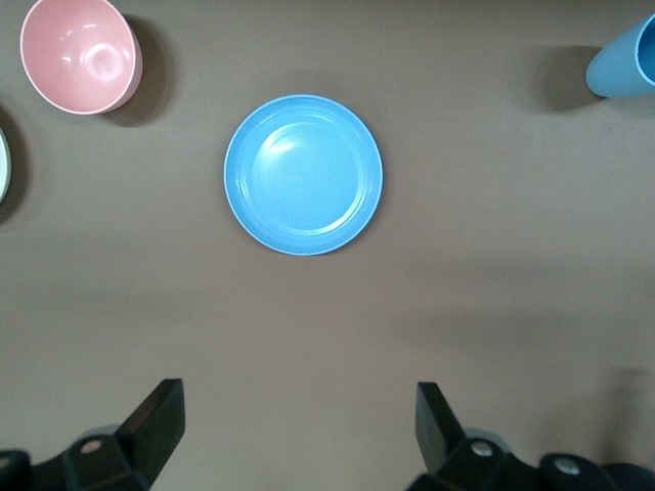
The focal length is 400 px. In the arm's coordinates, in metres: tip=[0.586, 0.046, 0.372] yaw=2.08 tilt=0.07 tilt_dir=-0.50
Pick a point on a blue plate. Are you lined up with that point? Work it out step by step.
Blue plate: at (303, 164)
Where the gripper would land: (335, 248)
Gap right in the image ≈ -0.041 m
Gap up in the image ≈ 0.112 m
Image right, in the arm's axes = (cos(yaw), sin(yaw)) = (cos(2.08), sin(2.08)) = (-0.487, 0.873)
Image up, in the arm's axes = (-sin(yaw), cos(yaw)) = (-0.873, -0.487)
Move = gap right × image right + gap up × image up = -0.041 × (-0.487, 0.873) + 0.112 × (-0.873, -0.487) = (-0.078, -0.090) m
Goal = tip + move = (0.586, 0.046) + (-0.078, -0.090) = (0.508, -0.044) m
Length of the move = √((-0.078)² + (-0.090)²) = 0.119 m
Lined up (within 0.02 m)? 0.119 ≥ 0.02, so no
